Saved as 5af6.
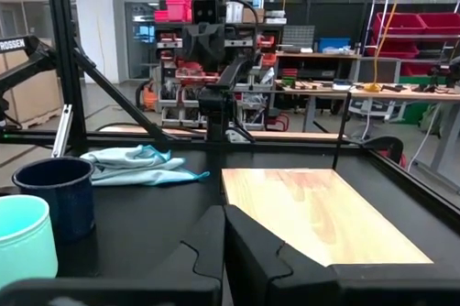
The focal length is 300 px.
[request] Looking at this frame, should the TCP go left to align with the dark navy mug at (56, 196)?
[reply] yes
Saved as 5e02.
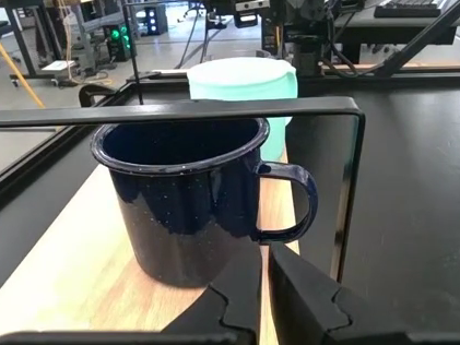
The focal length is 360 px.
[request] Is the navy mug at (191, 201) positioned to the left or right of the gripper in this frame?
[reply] left
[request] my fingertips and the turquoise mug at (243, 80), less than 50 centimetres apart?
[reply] yes
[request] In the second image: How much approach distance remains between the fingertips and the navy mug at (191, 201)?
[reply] 9.0 centimetres
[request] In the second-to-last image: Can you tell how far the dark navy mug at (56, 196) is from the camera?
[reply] 36.0 centimetres
